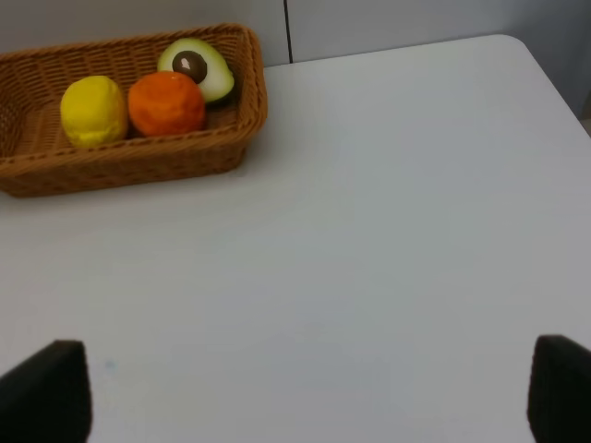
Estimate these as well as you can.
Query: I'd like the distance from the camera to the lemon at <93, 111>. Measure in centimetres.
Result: 52.0 cm
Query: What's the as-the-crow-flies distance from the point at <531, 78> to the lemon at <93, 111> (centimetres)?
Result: 45.3 cm
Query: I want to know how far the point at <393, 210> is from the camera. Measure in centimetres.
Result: 49.9 cm
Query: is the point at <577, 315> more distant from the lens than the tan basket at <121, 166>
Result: no
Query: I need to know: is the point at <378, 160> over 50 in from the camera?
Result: no
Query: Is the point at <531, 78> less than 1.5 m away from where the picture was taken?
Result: yes
